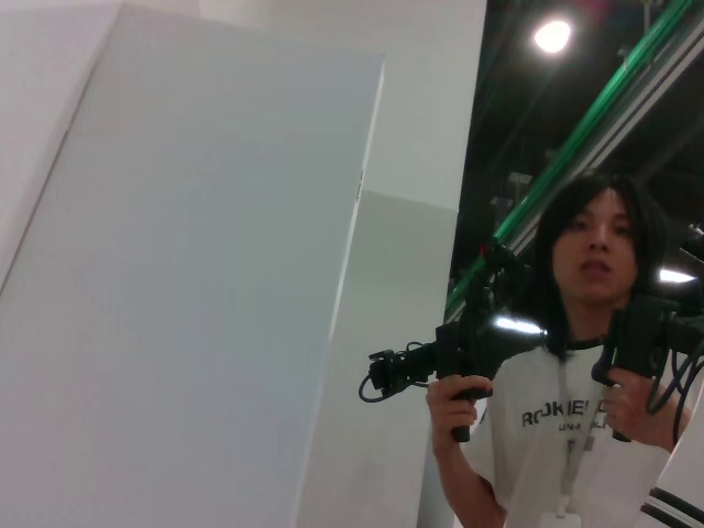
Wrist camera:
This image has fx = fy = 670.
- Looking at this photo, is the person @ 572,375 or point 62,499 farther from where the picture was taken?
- The person @ 572,375 sits farther back.
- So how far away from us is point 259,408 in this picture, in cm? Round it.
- 73 centimetres or so.
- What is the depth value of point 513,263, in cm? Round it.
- Somewhere near 128 centimetres.
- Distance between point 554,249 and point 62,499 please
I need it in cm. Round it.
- About 84 centimetres.
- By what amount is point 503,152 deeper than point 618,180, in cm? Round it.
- It's 330 centimetres deeper.
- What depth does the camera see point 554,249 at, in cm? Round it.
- Roughly 114 centimetres.
